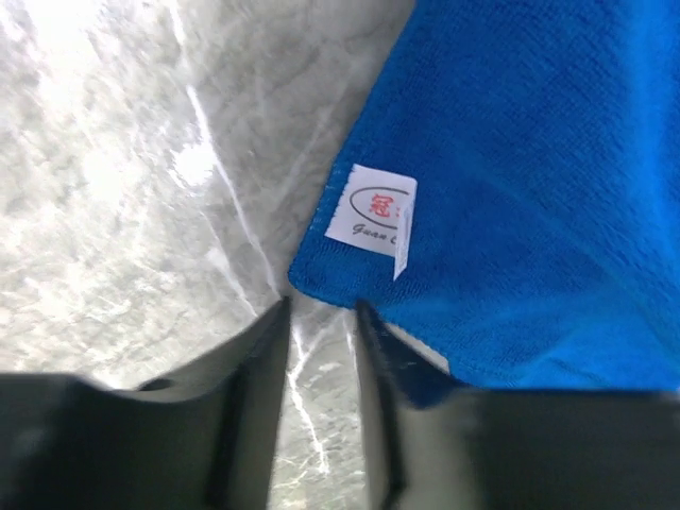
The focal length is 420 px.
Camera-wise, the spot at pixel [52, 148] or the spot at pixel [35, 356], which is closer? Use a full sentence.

Looking at the spot at pixel [52, 148] and the spot at pixel [35, 356], what sits nearer the lens is the spot at pixel [52, 148].

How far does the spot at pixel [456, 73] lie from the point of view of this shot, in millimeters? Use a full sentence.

The picture puts the spot at pixel [456, 73] at a depth of 95 millimeters.

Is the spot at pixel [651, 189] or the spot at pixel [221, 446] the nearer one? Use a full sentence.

Comparing the spot at pixel [651, 189] with the spot at pixel [221, 446], the nearer to the camera is the spot at pixel [221, 446].

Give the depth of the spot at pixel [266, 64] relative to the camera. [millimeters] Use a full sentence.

Along the camera's viewing axis, the spot at pixel [266, 64] is 96 millimeters out.

